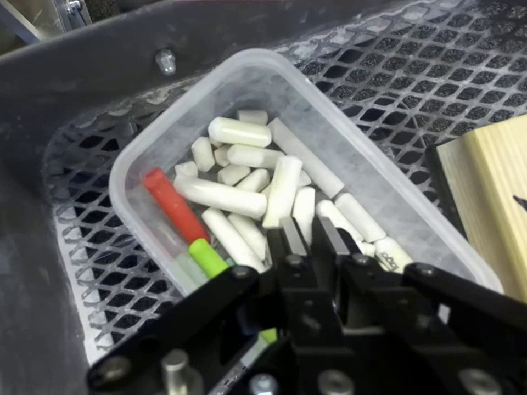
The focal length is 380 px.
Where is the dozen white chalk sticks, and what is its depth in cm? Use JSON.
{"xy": [220, 196], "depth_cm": 16.9}
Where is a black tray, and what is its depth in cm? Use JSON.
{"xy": [46, 72], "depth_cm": 14.5}
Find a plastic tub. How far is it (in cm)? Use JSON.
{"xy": [257, 56], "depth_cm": 14.6}
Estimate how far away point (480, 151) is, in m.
0.155
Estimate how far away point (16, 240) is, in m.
0.152
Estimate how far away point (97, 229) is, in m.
0.188
